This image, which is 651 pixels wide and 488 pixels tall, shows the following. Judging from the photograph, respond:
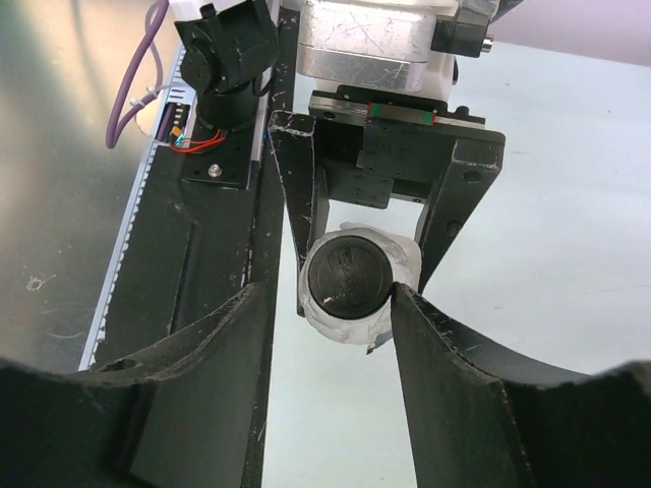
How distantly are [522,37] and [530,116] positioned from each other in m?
0.23

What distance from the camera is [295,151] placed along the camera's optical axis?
0.19 m

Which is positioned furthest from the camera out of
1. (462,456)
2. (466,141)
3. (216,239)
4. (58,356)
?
(216,239)

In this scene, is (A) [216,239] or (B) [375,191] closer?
(B) [375,191]

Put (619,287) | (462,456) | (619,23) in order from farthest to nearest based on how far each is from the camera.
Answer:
(619,23), (619,287), (462,456)

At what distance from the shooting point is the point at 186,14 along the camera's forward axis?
344 mm

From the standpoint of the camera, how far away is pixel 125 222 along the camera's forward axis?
1.317ft

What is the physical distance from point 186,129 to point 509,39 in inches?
23.37

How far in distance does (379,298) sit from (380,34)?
86mm

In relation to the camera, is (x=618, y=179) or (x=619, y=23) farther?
(x=619, y=23)

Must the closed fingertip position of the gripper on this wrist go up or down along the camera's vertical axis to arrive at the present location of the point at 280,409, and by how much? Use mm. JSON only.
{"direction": "down", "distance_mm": 126}

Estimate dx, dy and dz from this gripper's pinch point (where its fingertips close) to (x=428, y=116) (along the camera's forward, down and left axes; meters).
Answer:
(0.023, -0.074, -0.044)

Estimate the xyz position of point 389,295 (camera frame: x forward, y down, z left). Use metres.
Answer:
(0.146, 0.018, -0.022)

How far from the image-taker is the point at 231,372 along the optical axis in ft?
0.32

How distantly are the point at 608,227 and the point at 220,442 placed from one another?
56.9cm

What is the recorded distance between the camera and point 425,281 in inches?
8.59

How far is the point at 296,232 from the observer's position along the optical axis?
0.22 m

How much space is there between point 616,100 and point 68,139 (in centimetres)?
78.9

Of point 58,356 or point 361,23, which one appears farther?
point 58,356

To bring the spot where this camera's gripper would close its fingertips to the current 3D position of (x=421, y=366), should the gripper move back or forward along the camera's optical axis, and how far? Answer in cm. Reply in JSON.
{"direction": "back", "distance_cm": 5.1}

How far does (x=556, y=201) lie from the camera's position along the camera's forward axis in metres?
0.51

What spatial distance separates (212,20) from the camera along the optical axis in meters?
0.34

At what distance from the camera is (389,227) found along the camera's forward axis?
45.5 centimetres

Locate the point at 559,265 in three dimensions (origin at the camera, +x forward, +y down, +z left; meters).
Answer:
(0.463, 0.023, -0.270)

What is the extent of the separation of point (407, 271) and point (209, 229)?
0.940ft

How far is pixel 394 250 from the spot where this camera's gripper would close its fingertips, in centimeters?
3.8

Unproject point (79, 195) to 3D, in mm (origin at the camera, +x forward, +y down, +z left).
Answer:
(408, -53, 259)
